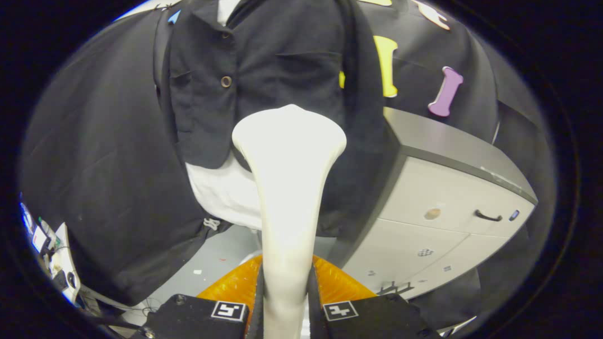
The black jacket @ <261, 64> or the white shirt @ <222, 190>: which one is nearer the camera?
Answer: the black jacket
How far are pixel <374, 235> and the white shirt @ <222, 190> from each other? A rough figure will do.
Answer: 34 cm
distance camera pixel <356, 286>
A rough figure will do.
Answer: 8 cm
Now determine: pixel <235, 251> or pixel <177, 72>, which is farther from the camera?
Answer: pixel <235, 251>
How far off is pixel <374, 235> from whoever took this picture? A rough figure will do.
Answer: 34 cm
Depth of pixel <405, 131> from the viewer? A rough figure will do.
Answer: 26 cm
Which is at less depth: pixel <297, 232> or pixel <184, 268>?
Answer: pixel <297, 232>
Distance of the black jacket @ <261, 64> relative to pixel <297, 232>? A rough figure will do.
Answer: 27 cm
